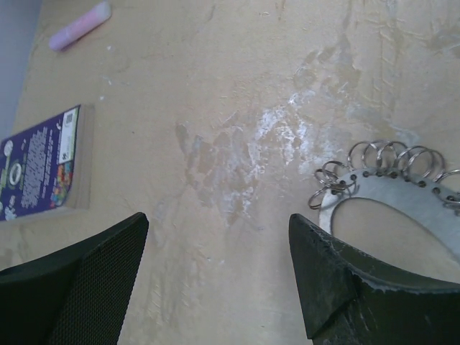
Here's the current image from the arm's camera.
<question>Along the tool's pointing axis, how far past the tip is the purple booklet at pixel (x=43, y=169) in mm? Just the number.</question>
<answer>159</answer>
<question>What side-to-side motion aligns the claw with the pink stick at pixel (x=80, y=25) in mm? Just the number. Use signs: + is left.</question>
<answer>203</answer>
<question>Tell me the sideways offset of the purple booklet at pixel (x=43, y=169) relative to the end effector. Use mm. Just the number. Count left as positive.</question>
<answer>229</answer>
<question>Along the approach axis only, how far from the fingertips to the pink stick at pixel (x=80, y=25) in mm? Just the number.</question>
<answer>335</answer>
